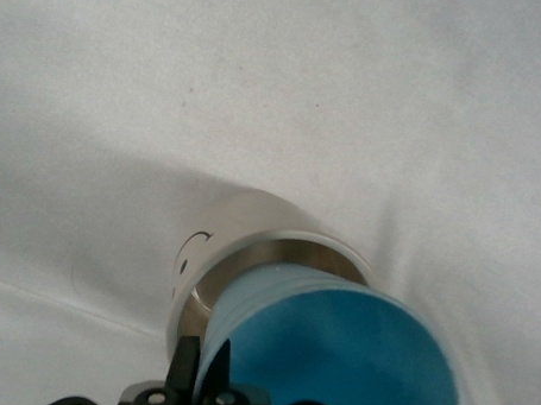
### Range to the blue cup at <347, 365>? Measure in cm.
Its depth is about 19.4 centimetres.

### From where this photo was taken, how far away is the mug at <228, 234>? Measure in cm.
Roughly 22.7 centimetres.

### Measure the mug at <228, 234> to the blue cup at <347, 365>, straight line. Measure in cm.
About 8.1 centimetres apart.

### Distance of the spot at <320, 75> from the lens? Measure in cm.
It's 25.6 centimetres away.

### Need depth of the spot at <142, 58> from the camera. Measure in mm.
That's 233 millimetres.

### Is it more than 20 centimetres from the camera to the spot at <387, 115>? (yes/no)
Yes.

